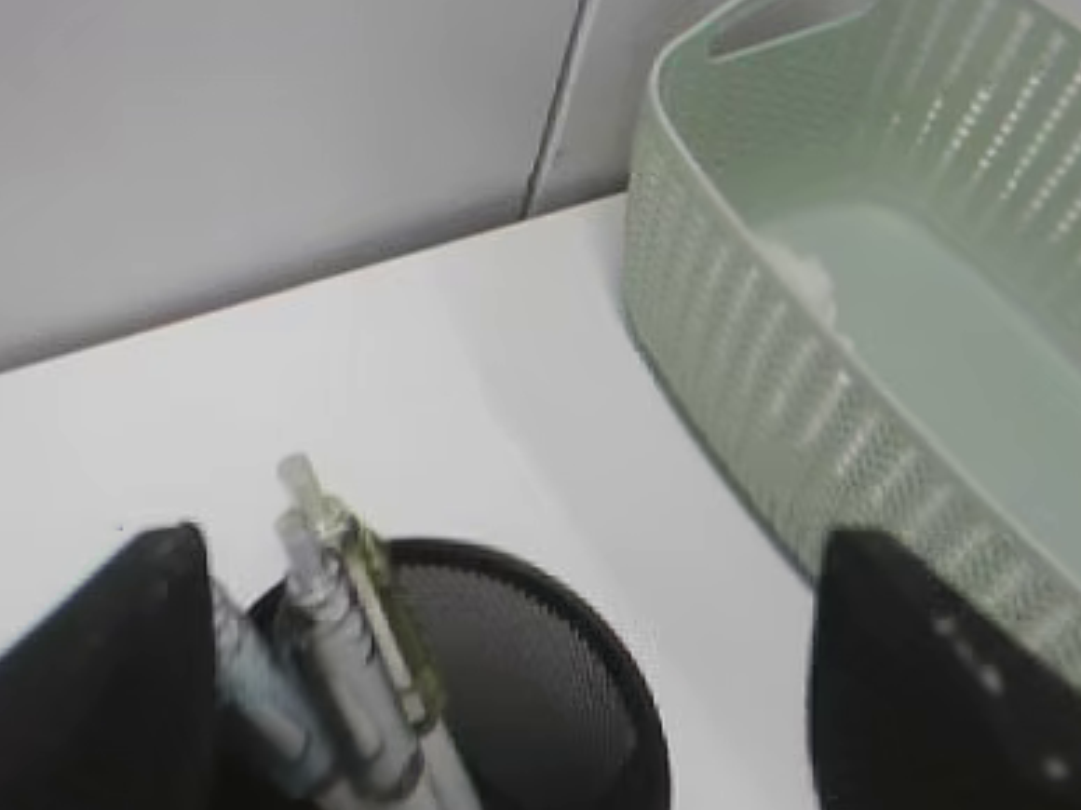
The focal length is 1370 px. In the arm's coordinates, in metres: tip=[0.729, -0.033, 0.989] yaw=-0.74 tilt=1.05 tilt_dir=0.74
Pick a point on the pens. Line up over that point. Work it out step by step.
Pens: pixel (400, 758)
Where the gripper would land: below the image
Offset right in the image ≈ 0.005 m
Offset up in the image ≈ 0.039 m
Image right, in the arm's axes = (cos(yaw), sin(yaw)) = (cos(-0.74), sin(-0.74)) = (0.738, -0.674)
Image up, in the arm's axes = (-sin(yaw), cos(yaw)) = (0.674, 0.738)
Move = offset right · image right + offset up · image up = 0.005 · (0.738, -0.674) + 0.039 · (0.674, 0.738) = (0.030, 0.025) m
Goal = tip + move = (0.729, -0.033) + (0.030, 0.025) = (0.759, -0.008) m
Distance to move = √(0.030² + 0.025²) = 0.039 m
Lined up before moving (within 0.02 m)? 0.039 ≥ 0.02, so no
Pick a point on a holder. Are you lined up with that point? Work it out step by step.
Holder: pixel (565, 710)
Where the gripper would land: below the image
Offset right in the image ≈ 0.038 m
Offset up in the image ≈ 0.052 m
Image right, in the arm's axes = (cos(yaw), sin(yaw)) = (cos(-0.74), sin(-0.74)) = (0.738, -0.674)
Image up, in the arm's axes = (-sin(yaw), cos(yaw)) = (0.674, 0.738)
Move = offset right · image right + offset up · image up = 0.038 · (0.738, -0.674) + 0.052 · (0.674, 0.738) = (0.063, 0.013) m
Goal = tip + move = (0.729, -0.033) + (0.063, 0.013) = (0.792, -0.020) m
Distance to move = √(0.063² + 0.013²) = 0.064 m
Lined up (within 0.02 m)? 0.064 ≥ 0.02, so no
